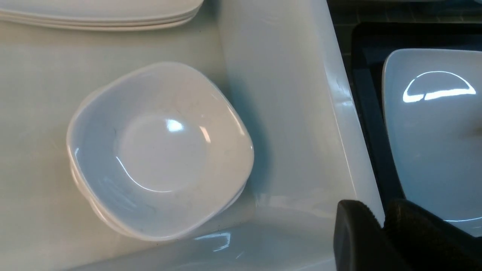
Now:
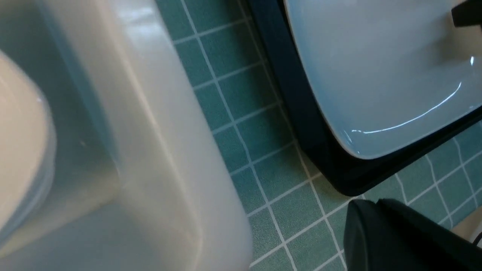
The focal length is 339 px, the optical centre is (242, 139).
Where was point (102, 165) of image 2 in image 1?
[249, 193]
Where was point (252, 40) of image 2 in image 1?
hidden
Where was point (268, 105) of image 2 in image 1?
hidden
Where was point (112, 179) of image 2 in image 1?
[252, 204]
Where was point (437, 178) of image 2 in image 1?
out of view
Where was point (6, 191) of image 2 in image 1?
[222, 185]
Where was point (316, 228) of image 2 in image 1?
out of view
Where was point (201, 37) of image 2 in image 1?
hidden
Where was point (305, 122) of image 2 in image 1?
[391, 197]
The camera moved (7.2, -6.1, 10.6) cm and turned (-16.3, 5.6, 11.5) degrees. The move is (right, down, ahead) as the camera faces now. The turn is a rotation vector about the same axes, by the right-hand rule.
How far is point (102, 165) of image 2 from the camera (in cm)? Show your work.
In image 1: (249, 193)
Lens distortion: small
Corrected for the turn = (249, 193) rotated by (16.3, -5.6, -11.5) degrees = (217, 97)
Shift in x = 217 - 102 = 115 px
Pixels from centre = 217 - 242 = -25 px
Depth = (focal length * move right - pixels from centre * move ahead) / shift = (339 * 7.2 - (-25) * 10.6) / 115 = (2440.8 - (-265)) / 115 = 2705.8 / 115 = 23.5 cm
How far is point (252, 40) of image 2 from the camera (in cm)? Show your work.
In image 1: hidden, so can't triangulate
Estimated depth ~ 29.4 cm
